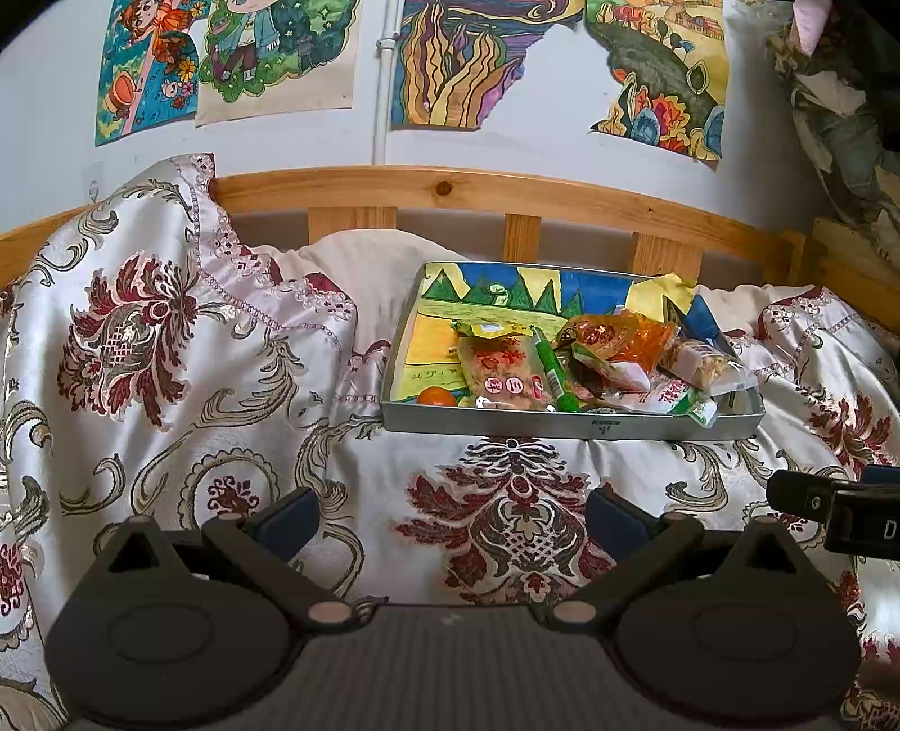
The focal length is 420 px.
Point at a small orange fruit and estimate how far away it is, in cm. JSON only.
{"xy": [436, 396], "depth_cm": 34.4}
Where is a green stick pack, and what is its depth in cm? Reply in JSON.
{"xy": [554, 366], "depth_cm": 37.7}
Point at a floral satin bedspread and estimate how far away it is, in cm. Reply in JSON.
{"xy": [168, 348], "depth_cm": 28.1}
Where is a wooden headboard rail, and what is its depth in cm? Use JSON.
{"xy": [450, 189], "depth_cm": 48.1}
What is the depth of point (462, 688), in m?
0.045
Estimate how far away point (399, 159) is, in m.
0.516
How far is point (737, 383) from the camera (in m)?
0.298
